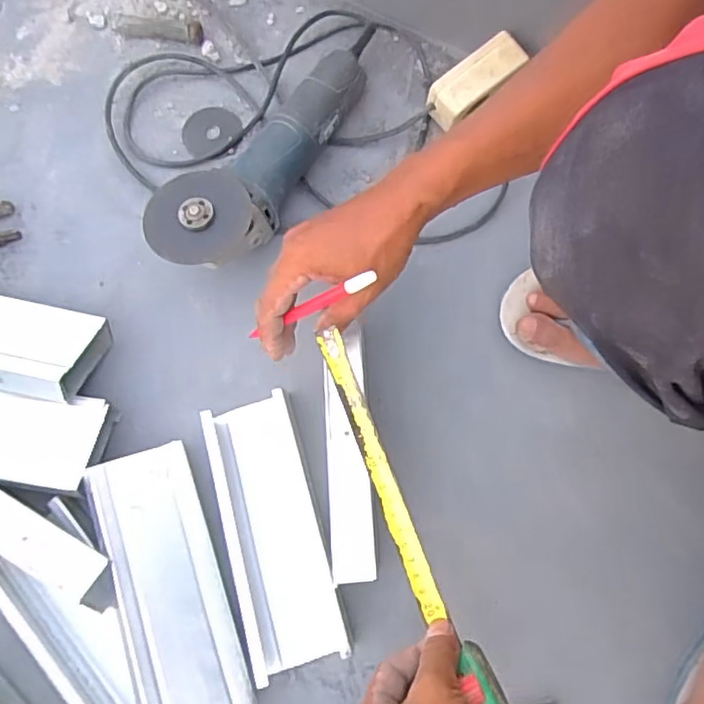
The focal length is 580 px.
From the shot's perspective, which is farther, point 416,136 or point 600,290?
point 416,136

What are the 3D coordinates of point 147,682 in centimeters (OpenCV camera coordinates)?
(-14.6, 23.6, 46.6)

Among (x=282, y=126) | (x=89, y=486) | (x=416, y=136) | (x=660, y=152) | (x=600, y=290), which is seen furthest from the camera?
(x=416, y=136)

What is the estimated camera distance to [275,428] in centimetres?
55.6

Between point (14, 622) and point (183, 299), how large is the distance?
294mm

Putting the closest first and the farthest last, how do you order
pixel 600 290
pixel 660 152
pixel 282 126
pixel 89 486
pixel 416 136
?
pixel 660 152 → pixel 600 290 → pixel 89 486 → pixel 282 126 → pixel 416 136

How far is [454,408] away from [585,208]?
39.1cm

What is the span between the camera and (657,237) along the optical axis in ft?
0.507

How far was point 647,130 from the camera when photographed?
6.10 inches

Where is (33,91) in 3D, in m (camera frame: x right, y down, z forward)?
(-0.353, -0.292, 0.651)

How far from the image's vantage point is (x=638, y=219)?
15.8 cm

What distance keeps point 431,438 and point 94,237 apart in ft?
1.302

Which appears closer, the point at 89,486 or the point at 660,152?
the point at 660,152

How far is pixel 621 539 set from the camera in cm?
53.0

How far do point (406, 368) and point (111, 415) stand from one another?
0.899 feet

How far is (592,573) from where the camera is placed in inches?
21.02

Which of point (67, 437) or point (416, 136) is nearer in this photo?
point (67, 437)

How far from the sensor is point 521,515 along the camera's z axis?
0.552 meters

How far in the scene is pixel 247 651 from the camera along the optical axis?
1.657 ft

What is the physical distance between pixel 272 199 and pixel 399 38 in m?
0.268

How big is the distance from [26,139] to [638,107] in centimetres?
66.3

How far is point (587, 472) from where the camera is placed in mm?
539

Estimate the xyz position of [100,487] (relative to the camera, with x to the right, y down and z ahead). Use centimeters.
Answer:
(-19.7, 10.4, 49.4)
